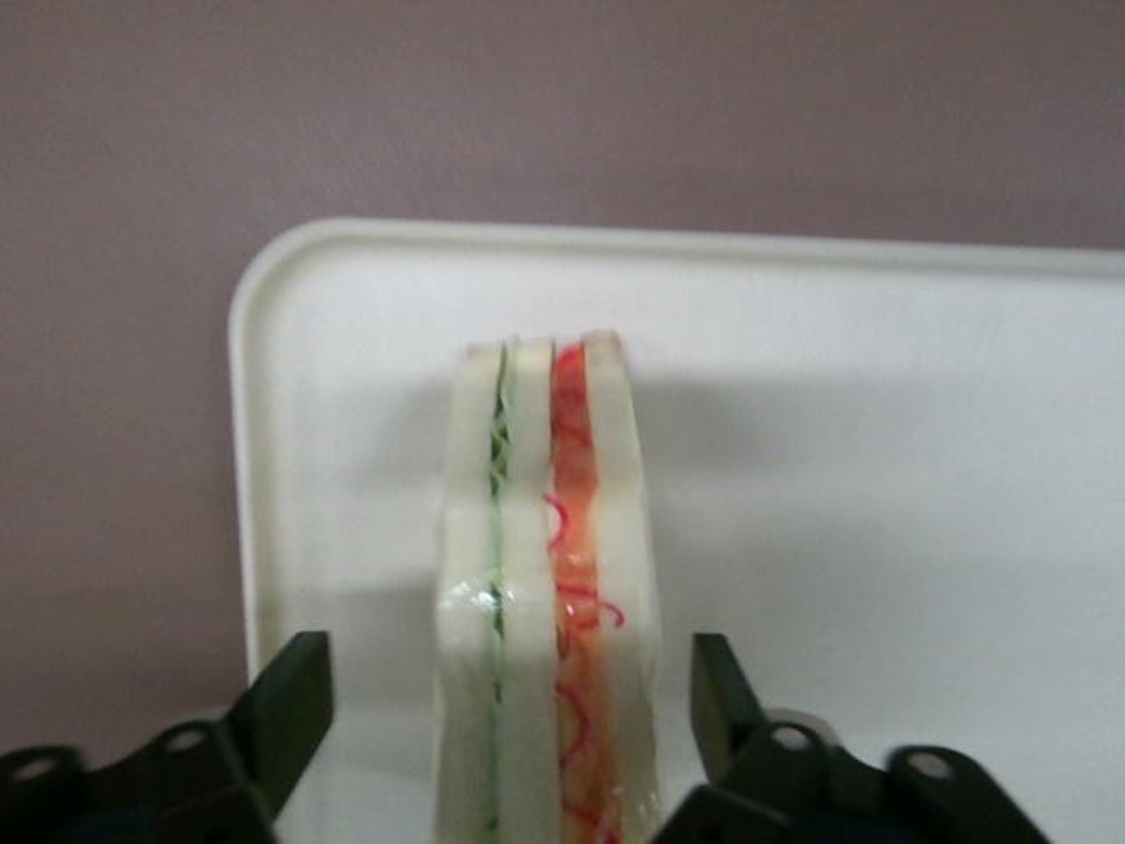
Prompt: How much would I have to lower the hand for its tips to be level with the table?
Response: 6 cm

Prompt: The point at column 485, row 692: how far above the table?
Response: 9 cm

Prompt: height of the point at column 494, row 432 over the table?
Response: 6 cm

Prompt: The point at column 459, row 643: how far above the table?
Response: 9 cm

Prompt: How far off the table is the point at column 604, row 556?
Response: 9 cm

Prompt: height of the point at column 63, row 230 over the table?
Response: 0 cm

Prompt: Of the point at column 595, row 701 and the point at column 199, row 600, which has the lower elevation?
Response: The point at column 199, row 600

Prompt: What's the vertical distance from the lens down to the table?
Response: 21 cm

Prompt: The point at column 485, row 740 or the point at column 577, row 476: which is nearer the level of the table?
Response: The point at column 577, row 476

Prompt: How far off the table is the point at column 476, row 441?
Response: 6 cm

